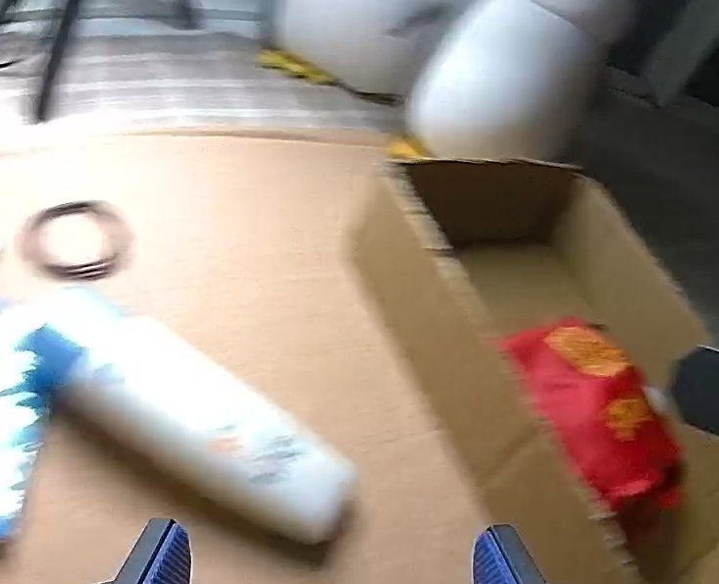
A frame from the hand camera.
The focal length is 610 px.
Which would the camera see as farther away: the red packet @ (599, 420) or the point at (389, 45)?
The point at (389, 45).
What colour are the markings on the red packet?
Gold or orange-yellow
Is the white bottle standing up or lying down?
The white bottle is lying down on its side.
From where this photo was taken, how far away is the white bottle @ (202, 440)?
0.219 m.
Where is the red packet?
The red packet is inside the cardboard box.
